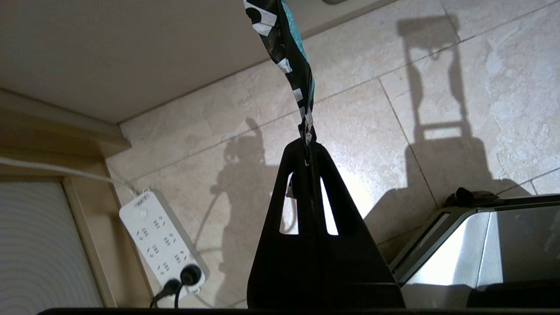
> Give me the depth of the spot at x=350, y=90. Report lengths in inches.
23.8 in
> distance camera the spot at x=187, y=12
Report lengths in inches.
14.7 in
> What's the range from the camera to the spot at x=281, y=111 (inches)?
23.9 in
